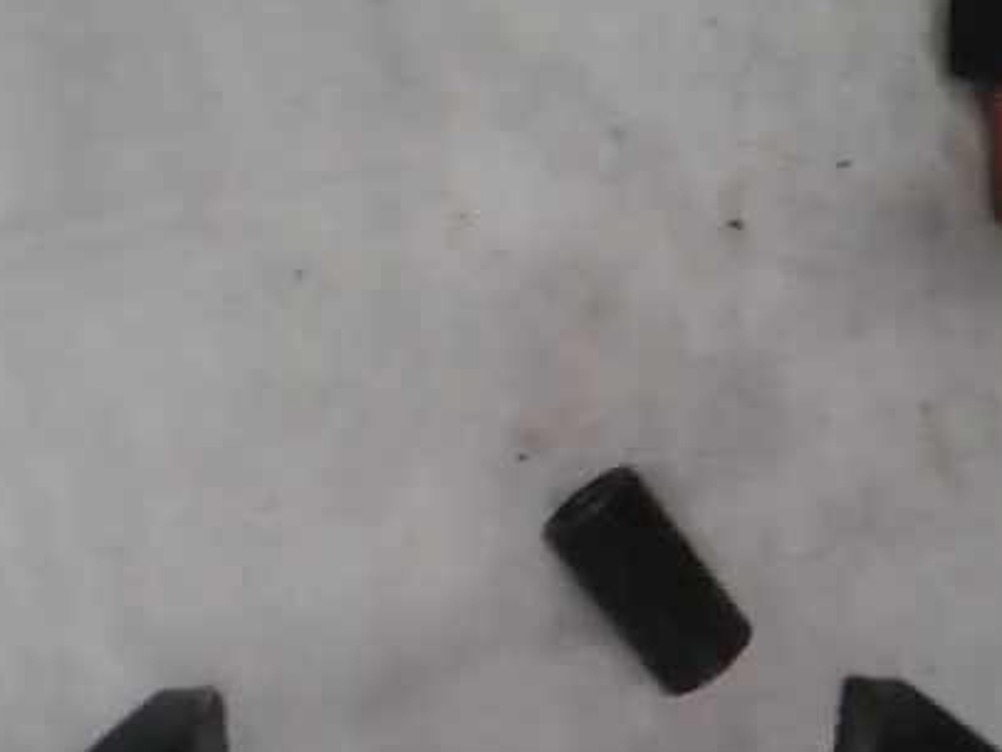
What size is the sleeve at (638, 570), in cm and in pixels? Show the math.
True size ≈ 3.7 cm
Opposite edges: (579, 491), (718, 677)
Size in the image = √((718 - 579)² + (677 - 491)²) = 232 px
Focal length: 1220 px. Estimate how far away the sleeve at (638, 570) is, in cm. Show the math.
Depth = focal length · true size / size in the image = 1220 · 3.7 / 232 = 19.5 cm
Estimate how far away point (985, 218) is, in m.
0.224
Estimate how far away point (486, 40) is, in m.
0.197
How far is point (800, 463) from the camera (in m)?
0.209
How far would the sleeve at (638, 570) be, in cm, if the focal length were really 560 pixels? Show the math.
Depth = focal length · true size / size in the image = 560 · 3.7 / 232 = 8.9 cm
